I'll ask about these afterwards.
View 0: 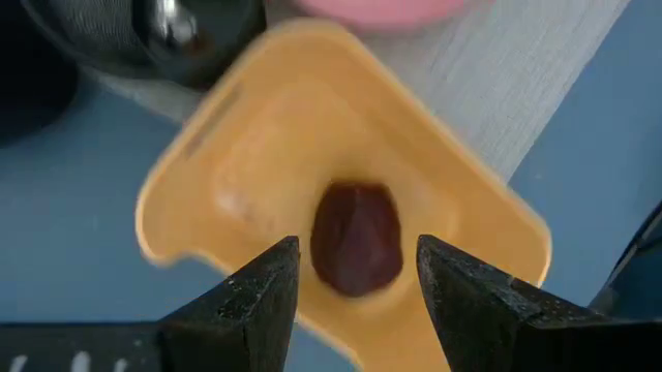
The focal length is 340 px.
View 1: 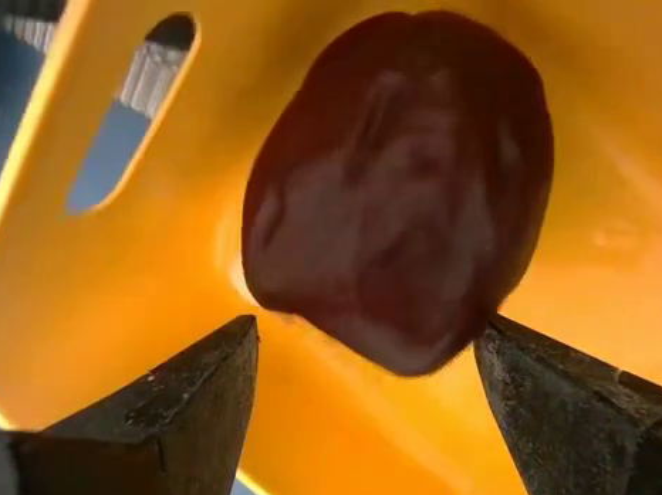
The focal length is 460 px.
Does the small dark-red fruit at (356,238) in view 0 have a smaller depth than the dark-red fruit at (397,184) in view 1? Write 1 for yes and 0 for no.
0
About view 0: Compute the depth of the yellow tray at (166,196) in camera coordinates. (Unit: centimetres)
16.7 centimeters.
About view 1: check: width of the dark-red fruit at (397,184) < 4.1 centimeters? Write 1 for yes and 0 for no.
0
